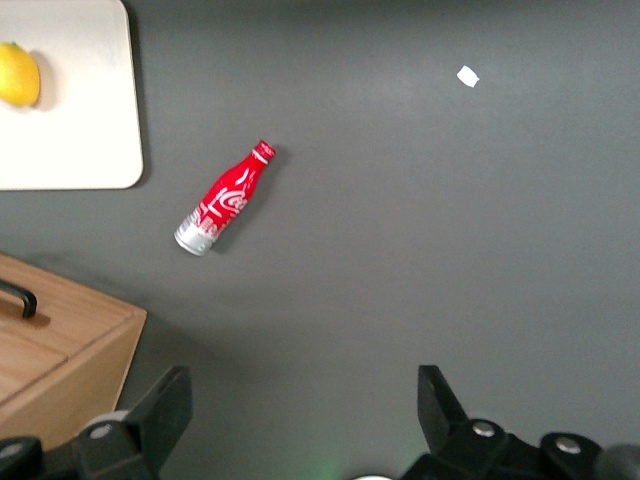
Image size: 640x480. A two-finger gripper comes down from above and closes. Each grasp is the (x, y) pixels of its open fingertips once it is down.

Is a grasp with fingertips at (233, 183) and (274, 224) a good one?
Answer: No

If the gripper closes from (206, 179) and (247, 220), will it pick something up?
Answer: Yes

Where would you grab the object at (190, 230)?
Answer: [[210, 180], [248, 213]]

